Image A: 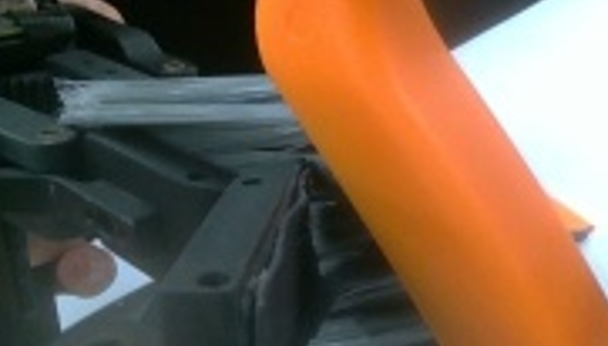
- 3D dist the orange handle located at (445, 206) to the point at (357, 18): 23 mm.
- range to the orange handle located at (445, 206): 78 mm.
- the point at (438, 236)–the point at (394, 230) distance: 5 mm.
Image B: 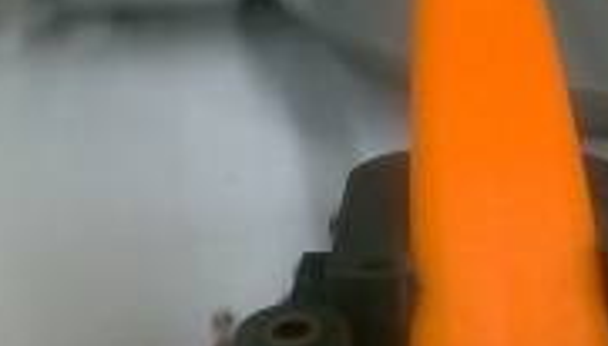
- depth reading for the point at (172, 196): 216 mm.
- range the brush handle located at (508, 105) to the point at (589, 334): 31 mm.
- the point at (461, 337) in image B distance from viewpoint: 74 mm.
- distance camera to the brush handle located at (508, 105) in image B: 90 mm.
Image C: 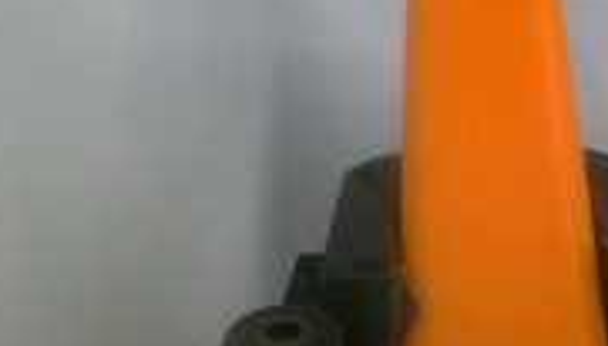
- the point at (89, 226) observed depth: 148 mm.
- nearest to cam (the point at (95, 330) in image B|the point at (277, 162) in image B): The point at (95, 330) in image B.
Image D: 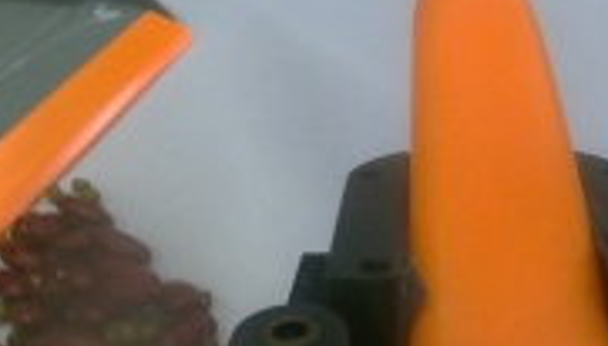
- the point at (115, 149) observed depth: 208 mm.
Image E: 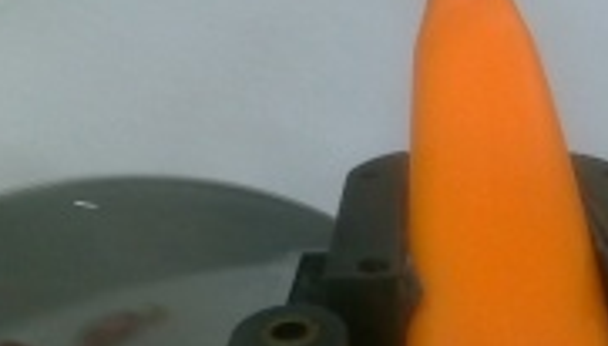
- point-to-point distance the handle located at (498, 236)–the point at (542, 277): 8 mm.
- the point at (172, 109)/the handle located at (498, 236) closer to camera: The handle located at (498, 236).
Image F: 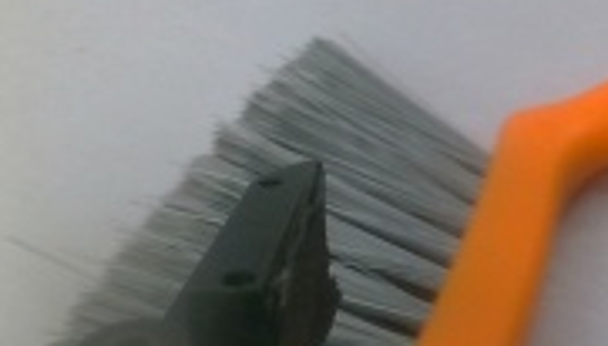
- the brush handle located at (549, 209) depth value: 144 mm.
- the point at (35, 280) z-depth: 165 mm.
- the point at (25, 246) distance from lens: 171 mm.
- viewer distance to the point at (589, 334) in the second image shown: 71 mm.
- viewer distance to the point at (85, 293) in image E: 221 mm.
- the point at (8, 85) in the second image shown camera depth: 258 mm.
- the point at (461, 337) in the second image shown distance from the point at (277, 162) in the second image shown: 152 mm.
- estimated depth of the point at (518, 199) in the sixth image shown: 145 mm.
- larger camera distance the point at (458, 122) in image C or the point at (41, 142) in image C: The point at (41, 142) in image C.
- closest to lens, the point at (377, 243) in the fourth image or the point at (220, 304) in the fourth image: The point at (377, 243) in the fourth image.
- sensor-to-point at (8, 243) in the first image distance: 162 mm.
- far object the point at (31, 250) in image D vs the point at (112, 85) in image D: The point at (112, 85) in image D.
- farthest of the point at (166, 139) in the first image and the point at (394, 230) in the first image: The point at (166, 139) in the first image.
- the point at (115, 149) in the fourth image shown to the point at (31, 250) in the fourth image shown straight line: 39 mm.
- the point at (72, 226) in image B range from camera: 212 mm.
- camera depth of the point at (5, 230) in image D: 187 mm.
